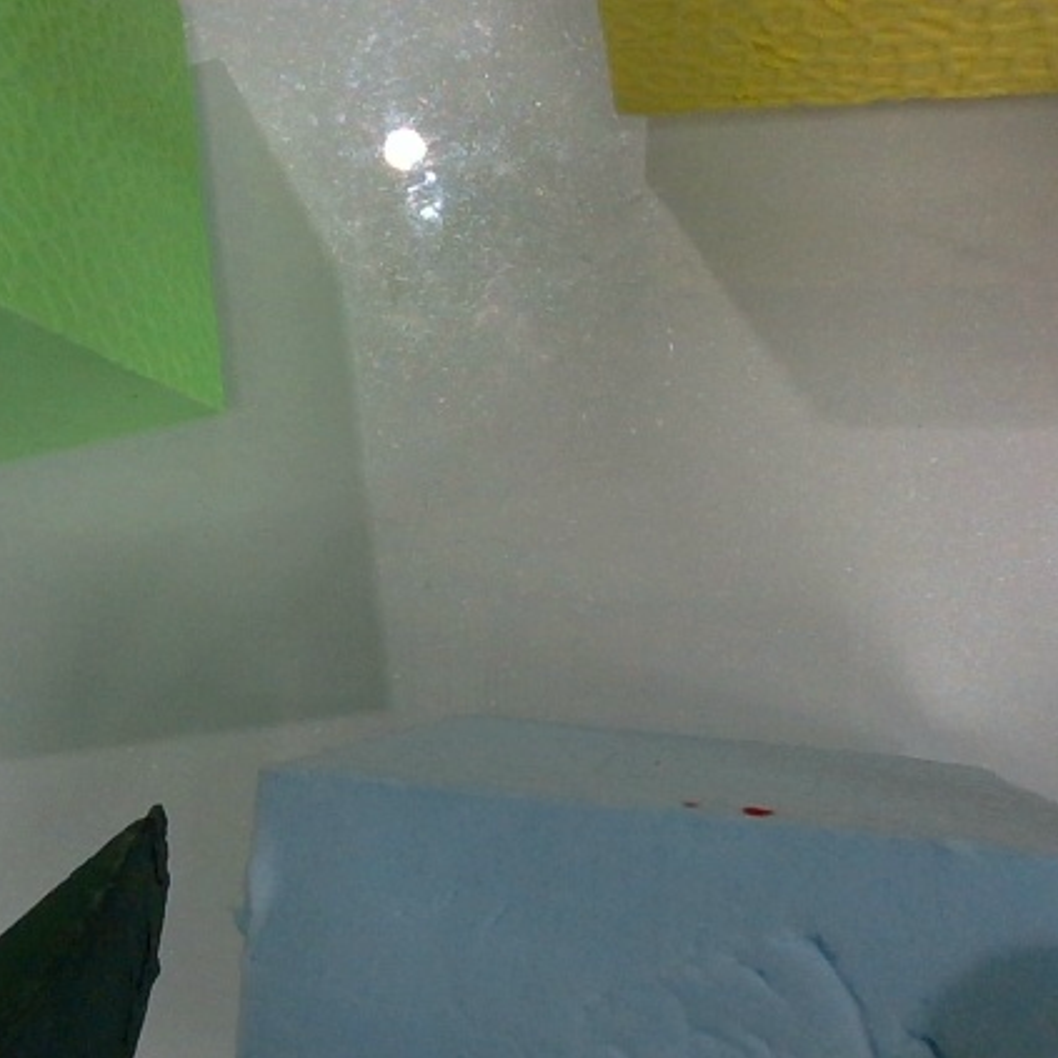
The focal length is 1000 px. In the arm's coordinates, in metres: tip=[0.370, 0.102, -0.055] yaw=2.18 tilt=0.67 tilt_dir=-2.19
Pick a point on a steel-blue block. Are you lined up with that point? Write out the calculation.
Steel-blue block: at (731, 996)
Where the gripper would land if lowered straight down: (539, 832)
Offset right in the picture ≈ 0.019 m
Offset up in the picture ≈ -0.006 m
Picture right, in the arm's axes = (cos(yaw), sin(yaw)) = (cos(2.18), sin(2.18)) = (-0.572, 0.820)
Picture up, in the arm's axes = (-sin(yaw), cos(yaw)) = (-0.820, -0.572)
Move = offset right × picture right + offset up × picture up = 0.019 × (-0.572, 0.820) + (-0.006) × (-0.820, -0.572) = (-0.006, 0.019) m
Goal = tip + move = (0.370, 0.102) + (-0.006, 0.019) = (0.364, 0.121) m
Length of the move = √((-0.006)² + 0.019²) = 0.01992 m
Lined up (within 0.02 m)? 0.01992 < 0.02, so yes
